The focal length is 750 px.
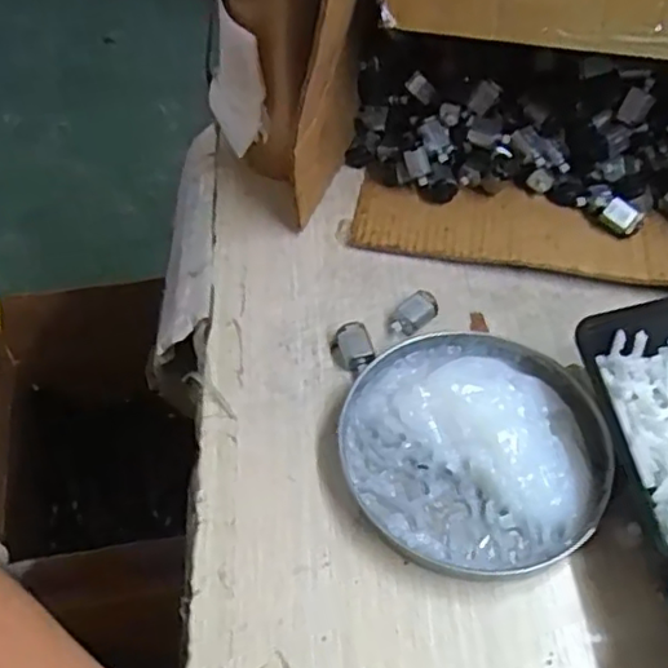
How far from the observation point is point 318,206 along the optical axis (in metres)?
0.516

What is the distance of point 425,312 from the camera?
46.2 centimetres

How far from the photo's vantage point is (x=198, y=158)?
0.558 metres

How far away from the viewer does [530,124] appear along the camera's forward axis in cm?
50.9

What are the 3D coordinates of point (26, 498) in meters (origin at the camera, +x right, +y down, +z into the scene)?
(-0.362, 0.194, 0.895)

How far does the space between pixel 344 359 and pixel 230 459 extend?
87mm

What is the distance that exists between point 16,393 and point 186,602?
0.636 m

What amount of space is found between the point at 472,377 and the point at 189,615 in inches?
7.56

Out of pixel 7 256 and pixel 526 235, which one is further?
pixel 7 256

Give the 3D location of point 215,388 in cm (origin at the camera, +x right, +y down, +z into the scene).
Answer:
(-6.8, 3.1, 43.3)

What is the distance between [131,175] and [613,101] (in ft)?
4.064

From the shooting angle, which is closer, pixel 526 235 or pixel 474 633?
pixel 474 633

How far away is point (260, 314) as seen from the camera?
18.50 inches

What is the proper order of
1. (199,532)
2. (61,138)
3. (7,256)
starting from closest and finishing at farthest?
(199,532) → (7,256) → (61,138)

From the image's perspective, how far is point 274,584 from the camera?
370 mm

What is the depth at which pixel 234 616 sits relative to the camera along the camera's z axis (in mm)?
361

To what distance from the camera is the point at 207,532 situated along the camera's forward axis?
15.20 inches

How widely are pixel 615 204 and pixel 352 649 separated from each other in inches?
12.95

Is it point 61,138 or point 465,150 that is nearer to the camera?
point 465,150

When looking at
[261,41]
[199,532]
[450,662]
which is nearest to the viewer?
[450,662]

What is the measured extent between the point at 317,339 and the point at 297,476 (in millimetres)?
91

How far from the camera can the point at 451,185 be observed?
520 millimetres

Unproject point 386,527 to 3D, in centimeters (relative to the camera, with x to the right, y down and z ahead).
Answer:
(2.7, 10.0, 38.5)
